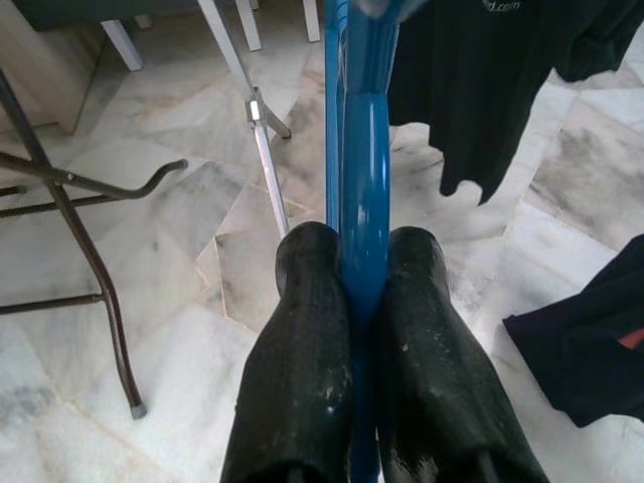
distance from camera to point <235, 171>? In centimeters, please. Close to 101.2 centimeters.
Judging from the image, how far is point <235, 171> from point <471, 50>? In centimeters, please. Approximately 64.7 centimeters.
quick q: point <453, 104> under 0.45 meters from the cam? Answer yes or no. no
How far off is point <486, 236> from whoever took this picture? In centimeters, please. I'd say 85.7 centimeters.
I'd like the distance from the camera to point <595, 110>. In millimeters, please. Somewhere near 1004 millimeters.
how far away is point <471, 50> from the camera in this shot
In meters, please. Its depth is about 0.515 meters.
